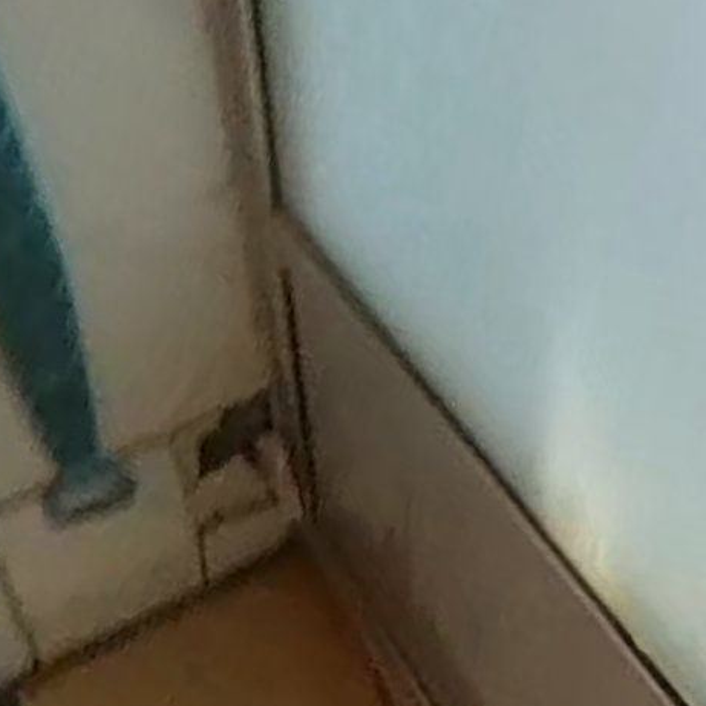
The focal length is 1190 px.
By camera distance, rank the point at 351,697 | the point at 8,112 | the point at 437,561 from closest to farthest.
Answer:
the point at 8,112 → the point at 437,561 → the point at 351,697

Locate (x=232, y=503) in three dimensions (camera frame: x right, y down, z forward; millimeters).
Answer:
(-150, 186, 1474)

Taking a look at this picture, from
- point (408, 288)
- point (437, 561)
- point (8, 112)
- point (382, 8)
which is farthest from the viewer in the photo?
point (437, 561)

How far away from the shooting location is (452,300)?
32.37 inches

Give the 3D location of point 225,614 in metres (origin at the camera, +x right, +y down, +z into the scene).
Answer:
(-0.162, 0.333, 1.509)

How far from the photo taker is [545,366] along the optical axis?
79.1 centimetres

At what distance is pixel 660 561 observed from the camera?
0.774 m

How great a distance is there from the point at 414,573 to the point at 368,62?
0.649 m

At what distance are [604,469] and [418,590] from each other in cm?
52.5

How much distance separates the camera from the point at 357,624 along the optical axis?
4.593ft

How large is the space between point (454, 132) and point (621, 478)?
0.821ft

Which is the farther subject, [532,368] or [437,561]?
[437,561]

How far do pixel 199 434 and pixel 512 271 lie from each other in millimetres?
706

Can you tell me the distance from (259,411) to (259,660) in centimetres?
31.9

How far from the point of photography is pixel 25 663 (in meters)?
1.471

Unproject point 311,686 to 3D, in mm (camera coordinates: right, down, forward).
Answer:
(-51, 408, 1452)

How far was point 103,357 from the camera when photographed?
4.377ft

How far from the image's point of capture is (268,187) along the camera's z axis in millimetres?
1151

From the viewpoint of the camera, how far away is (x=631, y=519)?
0.781m

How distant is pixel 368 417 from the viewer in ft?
4.119

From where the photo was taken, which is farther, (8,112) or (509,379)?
(8,112)

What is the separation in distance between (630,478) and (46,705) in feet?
3.188

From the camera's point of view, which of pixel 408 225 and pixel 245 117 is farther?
pixel 245 117
